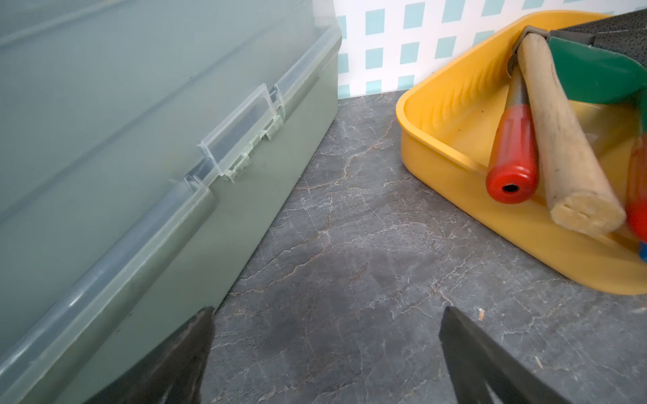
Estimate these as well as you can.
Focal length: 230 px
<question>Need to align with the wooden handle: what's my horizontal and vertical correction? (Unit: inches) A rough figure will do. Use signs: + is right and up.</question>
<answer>[5, 1]</answer>
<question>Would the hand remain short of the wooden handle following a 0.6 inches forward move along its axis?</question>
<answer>yes</answer>
